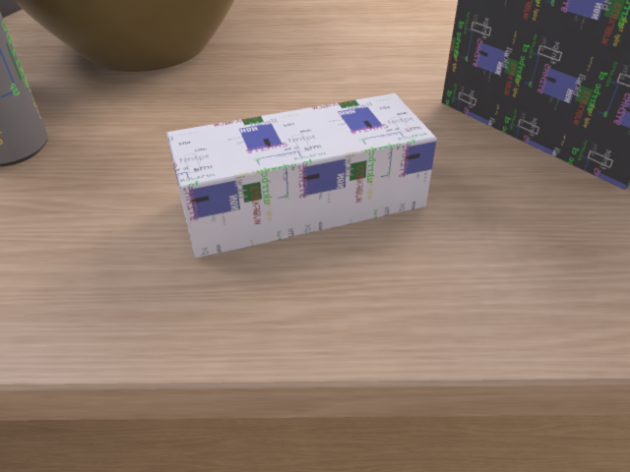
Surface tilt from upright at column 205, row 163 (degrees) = 90
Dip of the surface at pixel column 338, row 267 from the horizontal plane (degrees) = 0
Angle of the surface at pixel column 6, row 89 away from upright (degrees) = 0
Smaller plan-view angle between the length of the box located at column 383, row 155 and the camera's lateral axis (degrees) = 18
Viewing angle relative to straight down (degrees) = 48
